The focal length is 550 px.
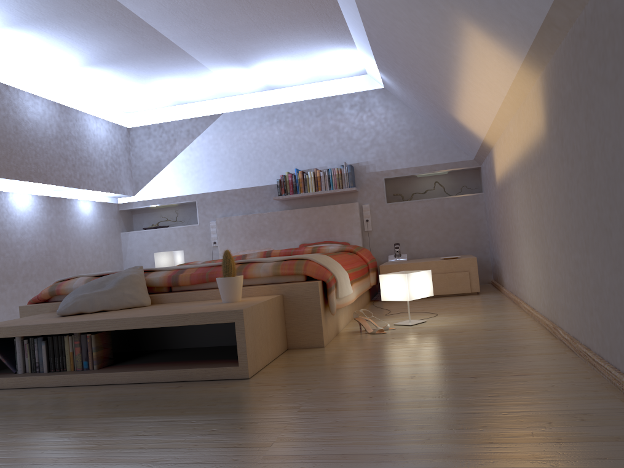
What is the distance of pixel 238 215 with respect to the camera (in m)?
6.28

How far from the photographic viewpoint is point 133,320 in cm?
251

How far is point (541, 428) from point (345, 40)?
4147 mm

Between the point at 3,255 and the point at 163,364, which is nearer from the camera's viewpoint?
the point at 163,364

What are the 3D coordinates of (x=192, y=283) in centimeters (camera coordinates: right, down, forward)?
(-71, 29, 323)

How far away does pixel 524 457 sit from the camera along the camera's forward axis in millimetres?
1297

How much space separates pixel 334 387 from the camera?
211cm

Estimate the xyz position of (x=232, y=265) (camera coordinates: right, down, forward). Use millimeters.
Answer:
(-414, 166, 2824)

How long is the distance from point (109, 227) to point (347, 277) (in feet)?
12.7

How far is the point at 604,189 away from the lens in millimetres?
1756

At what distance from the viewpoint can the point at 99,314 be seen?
2.84 m

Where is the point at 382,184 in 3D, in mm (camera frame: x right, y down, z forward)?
(768, -541, 5922)

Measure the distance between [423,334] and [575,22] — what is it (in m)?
1.78

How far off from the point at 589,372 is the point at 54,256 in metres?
4.97

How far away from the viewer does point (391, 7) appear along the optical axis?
327 cm

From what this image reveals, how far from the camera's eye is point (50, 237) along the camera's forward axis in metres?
5.39

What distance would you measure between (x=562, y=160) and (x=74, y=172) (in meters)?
4.74

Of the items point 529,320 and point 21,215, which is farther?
point 21,215

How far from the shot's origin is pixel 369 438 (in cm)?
152

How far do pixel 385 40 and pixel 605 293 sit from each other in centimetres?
280

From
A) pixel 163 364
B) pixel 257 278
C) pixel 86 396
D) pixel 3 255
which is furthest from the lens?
pixel 3 255

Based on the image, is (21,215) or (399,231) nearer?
(21,215)

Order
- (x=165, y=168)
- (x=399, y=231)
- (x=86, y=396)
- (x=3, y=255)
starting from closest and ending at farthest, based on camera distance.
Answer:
(x=86, y=396)
(x=3, y=255)
(x=399, y=231)
(x=165, y=168)
